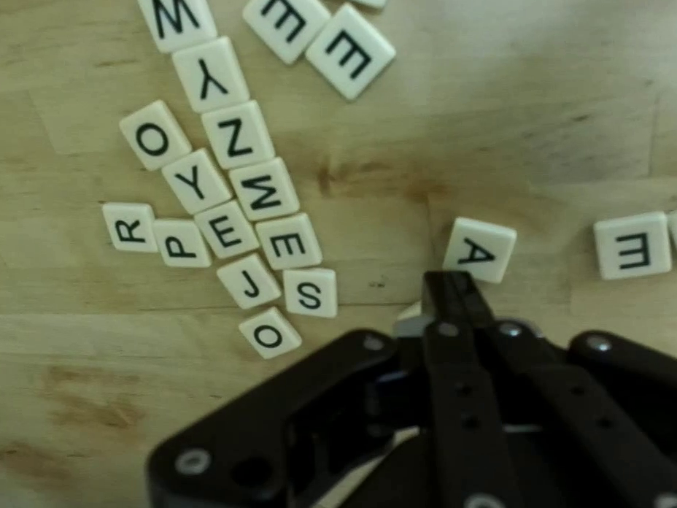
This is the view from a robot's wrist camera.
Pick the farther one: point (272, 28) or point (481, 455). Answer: point (272, 28)
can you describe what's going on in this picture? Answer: a bunch of off-white letter tiles are scattered over a light wooden surface, with a cluster of them lying close together on the left. a black gripper with visible screws reaches in from the bottom, near a tile with an a on it.
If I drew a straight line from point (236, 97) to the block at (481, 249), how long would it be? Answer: 8.8 cm
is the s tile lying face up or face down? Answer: face up
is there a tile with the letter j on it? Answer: yes, there's a j tile in the group on the left.
